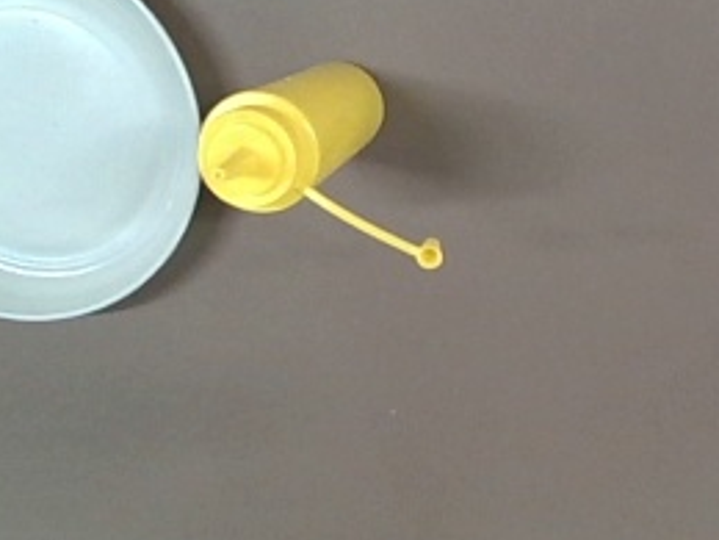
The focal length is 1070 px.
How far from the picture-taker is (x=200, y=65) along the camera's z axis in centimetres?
56.3

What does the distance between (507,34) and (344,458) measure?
0.825ft

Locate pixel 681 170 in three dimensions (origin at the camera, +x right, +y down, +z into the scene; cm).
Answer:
(16.2, -5.0, 52.2)

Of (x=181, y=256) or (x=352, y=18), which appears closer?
(x=352, y=18)

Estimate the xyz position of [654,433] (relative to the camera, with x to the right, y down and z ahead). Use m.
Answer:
(0.159, 0.089, 0.568)

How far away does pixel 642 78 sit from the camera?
51.3 centimetres

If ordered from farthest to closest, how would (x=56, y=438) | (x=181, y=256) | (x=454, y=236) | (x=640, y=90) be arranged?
(x=56, y=438) → (x=181, y=256) → (x=454, y=236) → (x=640, y=90)

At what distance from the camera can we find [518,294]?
0.561 m

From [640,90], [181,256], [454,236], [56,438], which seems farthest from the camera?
[56,438]

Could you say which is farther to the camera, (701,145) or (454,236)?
(454,236)

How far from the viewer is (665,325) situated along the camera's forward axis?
549mm

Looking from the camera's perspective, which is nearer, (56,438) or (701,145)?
(701,145)

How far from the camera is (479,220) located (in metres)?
0.553

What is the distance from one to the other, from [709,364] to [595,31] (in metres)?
0.185

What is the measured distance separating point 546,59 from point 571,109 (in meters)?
0.028

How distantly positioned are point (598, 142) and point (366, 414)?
0.647 ft

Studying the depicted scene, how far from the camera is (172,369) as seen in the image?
619 millimetres

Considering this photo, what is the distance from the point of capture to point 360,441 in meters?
0.607

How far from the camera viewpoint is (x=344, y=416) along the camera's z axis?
605 mm

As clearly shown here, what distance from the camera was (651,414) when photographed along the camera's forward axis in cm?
56.5

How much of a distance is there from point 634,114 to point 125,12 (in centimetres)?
25.6

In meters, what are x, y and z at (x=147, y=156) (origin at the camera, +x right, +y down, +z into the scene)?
(-0.106, -0.059, 0.576)

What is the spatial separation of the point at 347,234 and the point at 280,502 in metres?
0.165
